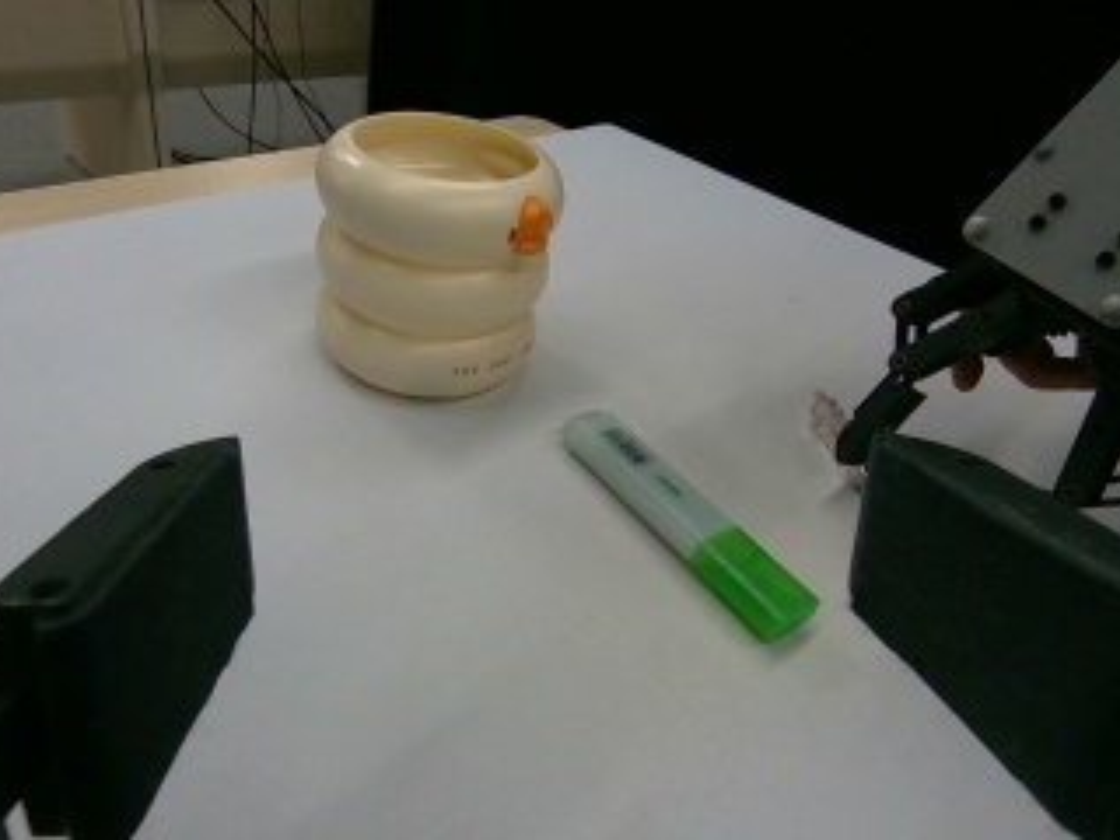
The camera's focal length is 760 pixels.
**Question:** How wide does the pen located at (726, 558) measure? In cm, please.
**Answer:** 2.2

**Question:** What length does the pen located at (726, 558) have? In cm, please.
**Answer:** 11.7

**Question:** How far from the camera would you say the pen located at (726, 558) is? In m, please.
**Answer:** 0.268

